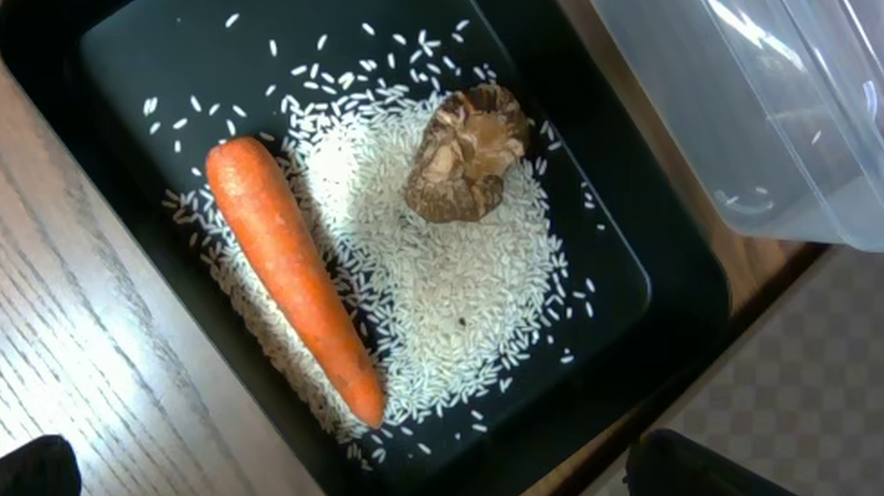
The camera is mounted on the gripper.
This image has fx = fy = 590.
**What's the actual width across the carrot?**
23 millimeters

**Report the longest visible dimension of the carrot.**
135 millimeters

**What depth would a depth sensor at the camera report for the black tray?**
246 millimeters

